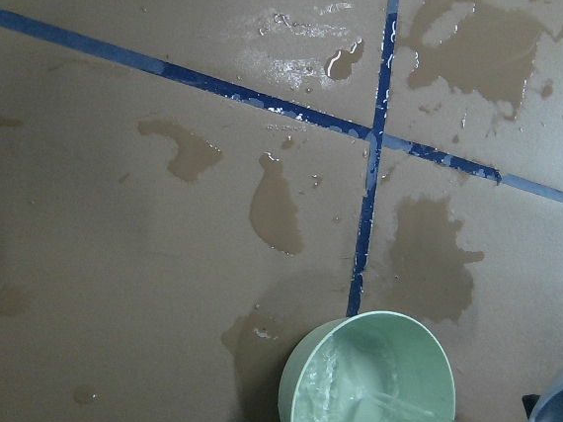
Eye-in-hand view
does the stream at pixel (416,416) sit closer to the lens than the bowl at pixel (292,397) does
Answer:
No.
The spot at pixel (500,304) is less than 0.2 m from camera, true?
Answer:
No.
Give the 3D distance separating the bowl at pixel (292,397) and the stream at pixel (416,416). Round it. Tell me briefly.
Answer:
Around 0.11 m.
